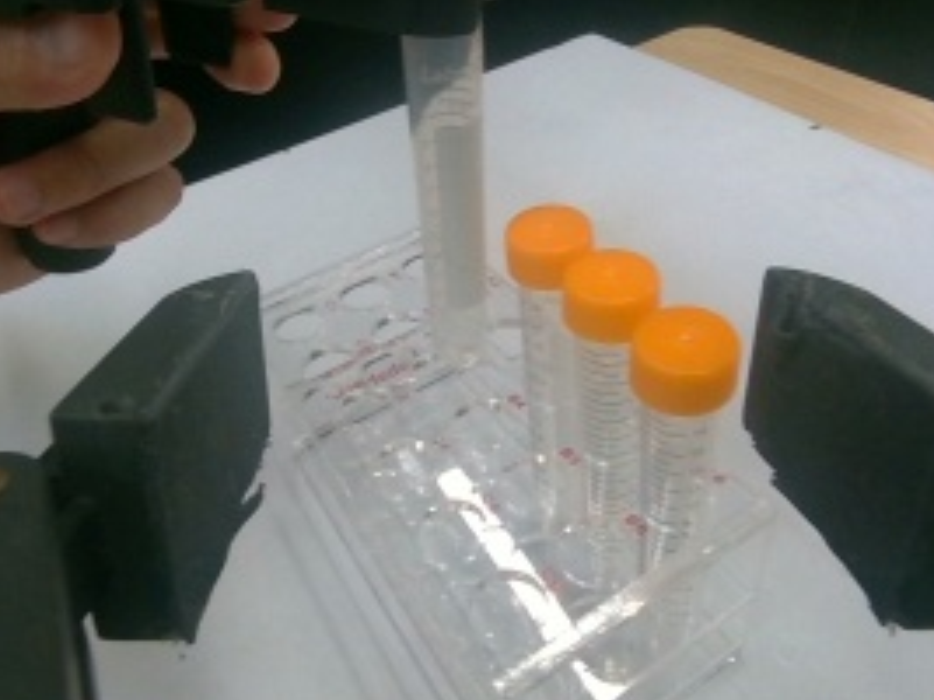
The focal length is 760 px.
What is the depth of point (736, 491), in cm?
17.8
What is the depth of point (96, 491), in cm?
7.4
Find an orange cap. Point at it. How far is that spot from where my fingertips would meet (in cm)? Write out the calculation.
Where the fingertips would meet: at (514, 373), depth ≈ 11.2 cm
Orange cap: at (683, 344), depth ≈ 14.5 cm
Forward = object depth - fingertip depth = 14.5 - 11.2 = 3.3 cm
Right of the fingertips ≈ 3.5 cm
Down from the fingertips ≈ -0.4 cm
Total distance = √(forward² + right² + down²) = √(3.3² + 3.5² + (-0.4)²) = 4.8 cm
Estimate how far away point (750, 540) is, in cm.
17.1
